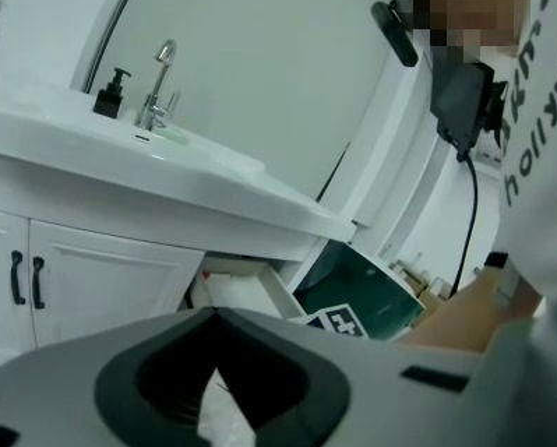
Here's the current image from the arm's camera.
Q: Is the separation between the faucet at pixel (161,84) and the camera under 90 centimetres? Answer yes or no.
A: Yes.
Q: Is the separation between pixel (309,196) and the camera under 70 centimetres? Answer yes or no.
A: No.
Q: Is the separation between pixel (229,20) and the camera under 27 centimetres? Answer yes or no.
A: No.
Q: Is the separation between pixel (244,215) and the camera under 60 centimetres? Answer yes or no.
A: Yes.
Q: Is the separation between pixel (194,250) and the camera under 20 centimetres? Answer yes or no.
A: No.
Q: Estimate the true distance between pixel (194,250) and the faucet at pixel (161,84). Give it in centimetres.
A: It comes to 50.2 centimetres.
